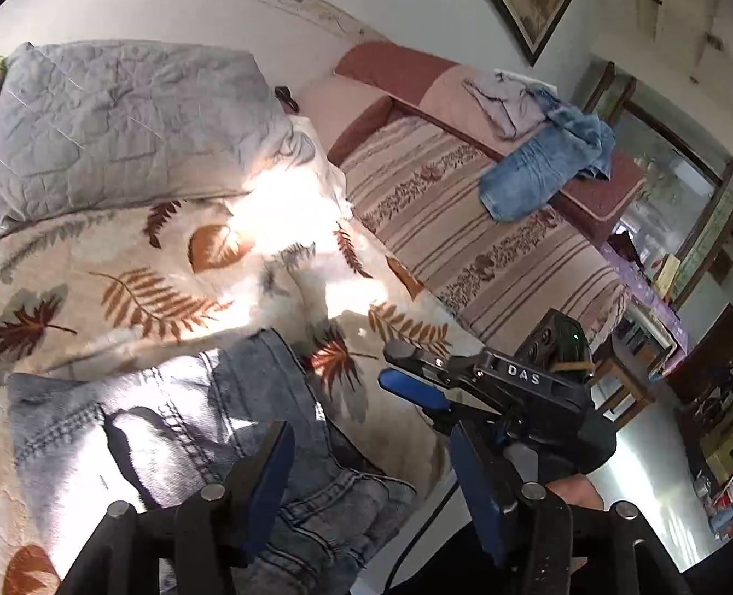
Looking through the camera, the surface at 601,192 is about 57.3 cm away.
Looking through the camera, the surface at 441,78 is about 78.4 cm away.
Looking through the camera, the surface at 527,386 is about 18.4 cm away.
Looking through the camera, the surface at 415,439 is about 34.1 cm away.
